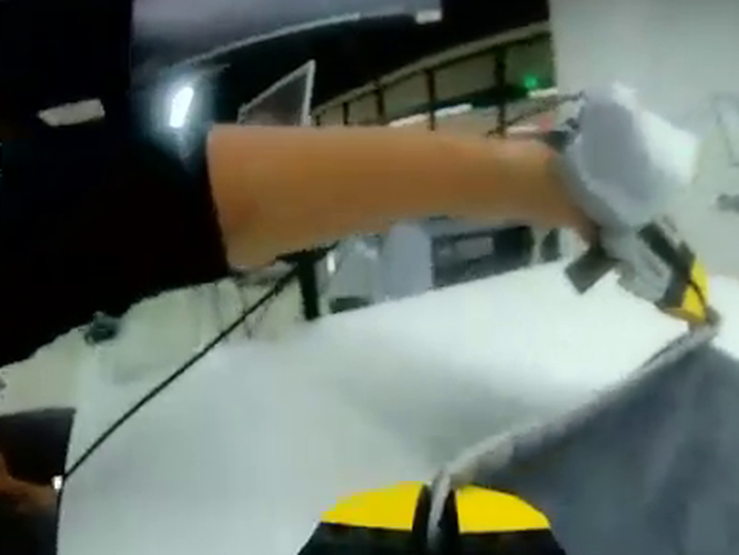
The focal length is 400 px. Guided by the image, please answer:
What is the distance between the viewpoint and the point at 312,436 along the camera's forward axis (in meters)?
0.316

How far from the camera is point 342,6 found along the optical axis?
474 mm

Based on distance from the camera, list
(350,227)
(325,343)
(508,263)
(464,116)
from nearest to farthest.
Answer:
(350,227)
(325,343)
(508,263)
(464,116)

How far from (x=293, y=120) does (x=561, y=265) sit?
0.704m

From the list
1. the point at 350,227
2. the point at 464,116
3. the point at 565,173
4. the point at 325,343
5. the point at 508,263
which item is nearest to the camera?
the point at 565,173

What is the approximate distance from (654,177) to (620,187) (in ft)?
0.070

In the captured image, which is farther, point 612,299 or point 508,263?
point 508,263

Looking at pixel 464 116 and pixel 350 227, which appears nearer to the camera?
pixel 350 227

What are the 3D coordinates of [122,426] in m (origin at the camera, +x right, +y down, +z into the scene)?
(-0.254, 0.142, 0.330)

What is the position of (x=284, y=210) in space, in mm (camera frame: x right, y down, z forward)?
(-51, -40, 234)

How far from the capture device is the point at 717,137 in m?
1.625

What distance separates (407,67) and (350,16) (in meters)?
4.373

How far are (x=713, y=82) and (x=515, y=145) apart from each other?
258.8cm

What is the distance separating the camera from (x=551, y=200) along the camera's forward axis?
0.766 ft

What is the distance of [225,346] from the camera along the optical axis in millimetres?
530

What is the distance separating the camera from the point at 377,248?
2.489 metres

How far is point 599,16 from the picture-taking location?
191.1cm

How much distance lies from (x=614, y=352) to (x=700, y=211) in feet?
7.441

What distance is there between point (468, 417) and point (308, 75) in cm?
45.5

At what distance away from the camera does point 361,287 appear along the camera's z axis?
8.820 ft

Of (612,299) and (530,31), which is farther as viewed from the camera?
(530,31)

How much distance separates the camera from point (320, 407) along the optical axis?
361 millimetres

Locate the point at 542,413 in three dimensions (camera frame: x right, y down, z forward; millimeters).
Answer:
(149, 118, 313)
